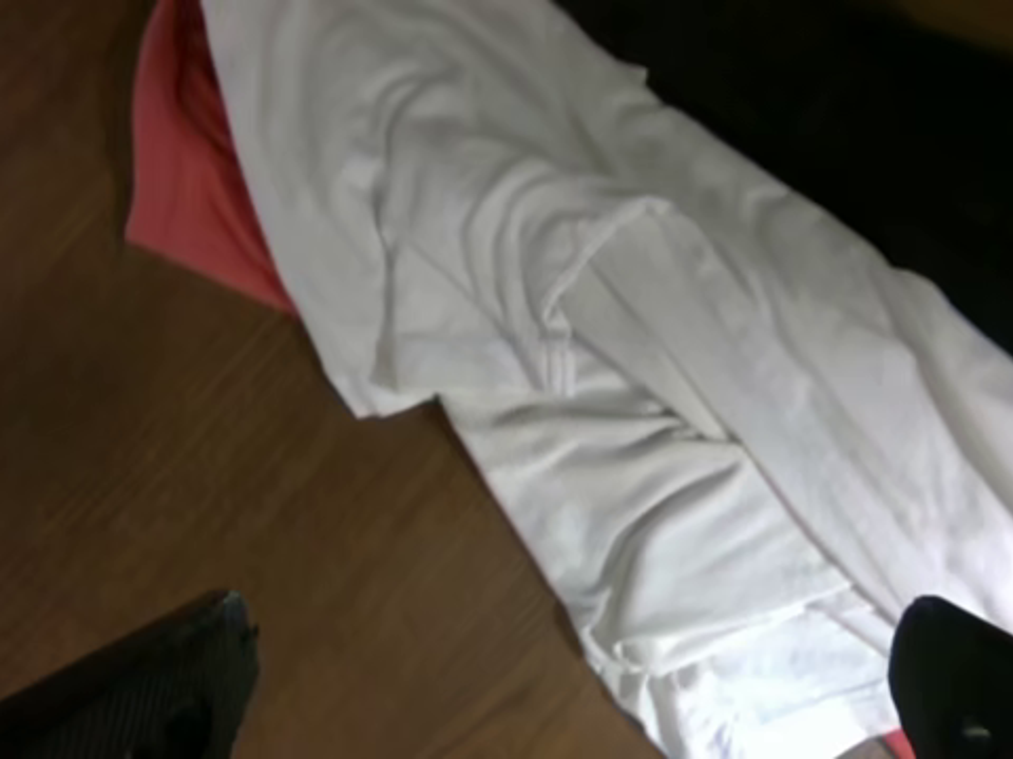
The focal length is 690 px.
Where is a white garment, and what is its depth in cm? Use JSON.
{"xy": [505, 209], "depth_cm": 27.5}
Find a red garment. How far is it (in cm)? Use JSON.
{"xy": [190, 220], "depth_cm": 28.8}
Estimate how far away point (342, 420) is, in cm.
29.8
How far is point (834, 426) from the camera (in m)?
0.281
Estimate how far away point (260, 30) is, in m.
0.281
